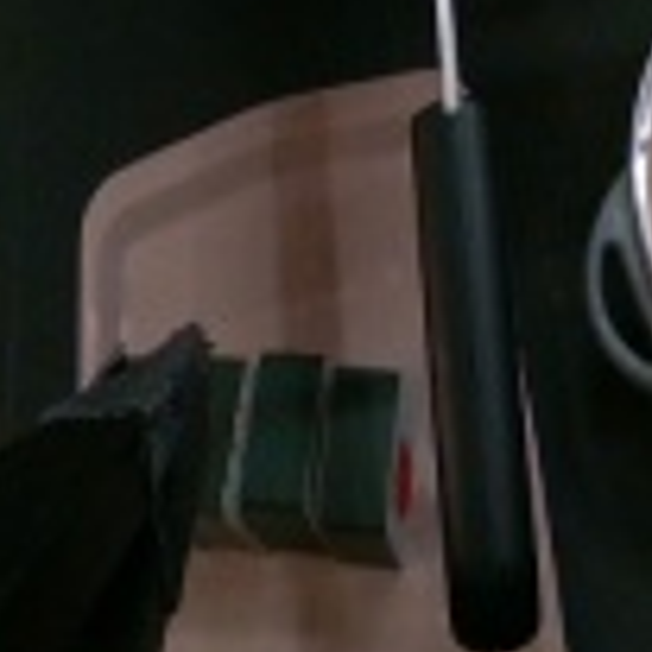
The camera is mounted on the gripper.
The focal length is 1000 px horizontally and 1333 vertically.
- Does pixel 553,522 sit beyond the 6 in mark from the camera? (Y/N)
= Y
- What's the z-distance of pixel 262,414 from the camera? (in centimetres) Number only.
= 31.2
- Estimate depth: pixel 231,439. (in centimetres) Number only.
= 31.4
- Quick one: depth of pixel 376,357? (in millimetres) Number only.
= 349
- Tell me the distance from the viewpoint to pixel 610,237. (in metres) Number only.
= 0.282
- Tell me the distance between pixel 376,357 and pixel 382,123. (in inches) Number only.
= 2.7
